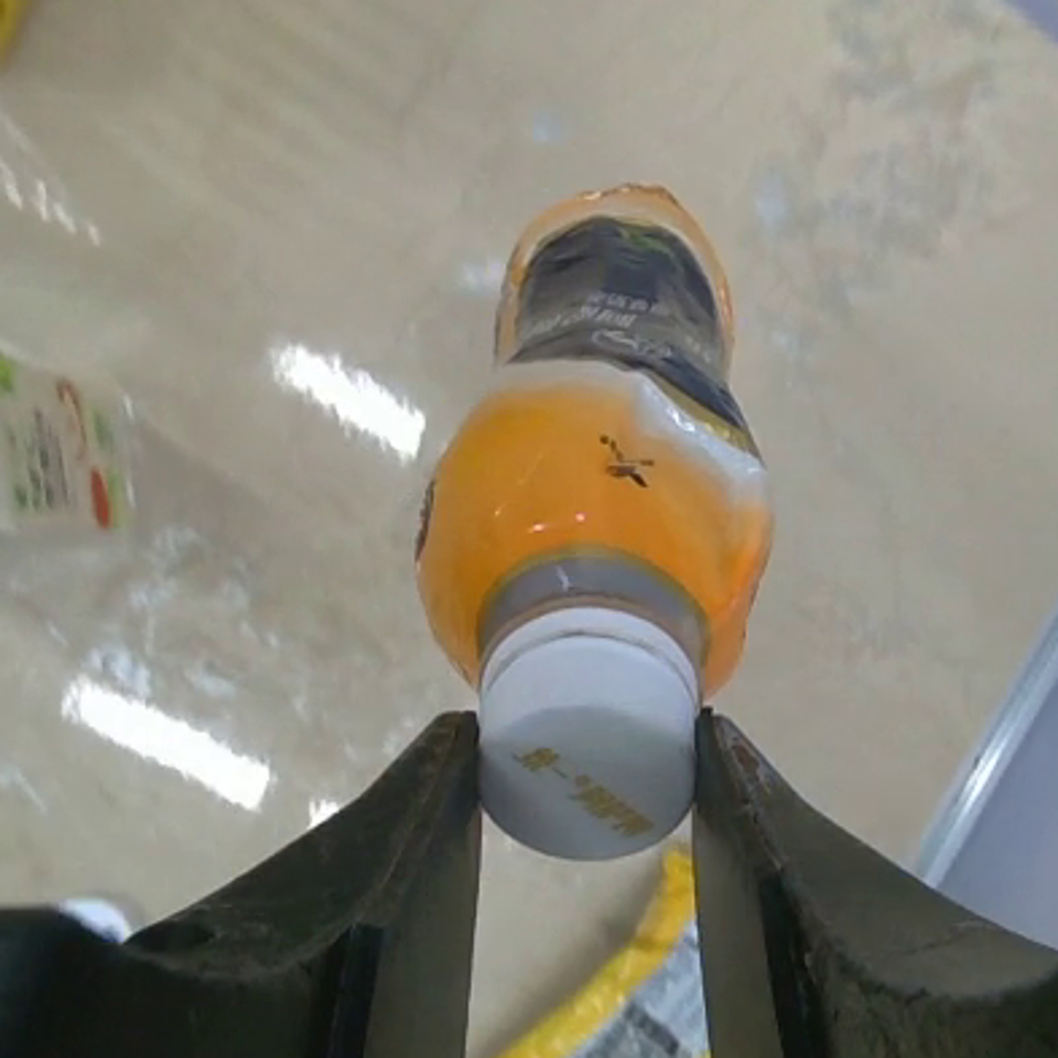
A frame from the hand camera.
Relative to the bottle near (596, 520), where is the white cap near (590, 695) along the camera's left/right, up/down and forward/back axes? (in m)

0.001 m left, then 0.023 m down, then 0.014 m back

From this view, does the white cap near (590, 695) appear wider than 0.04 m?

no

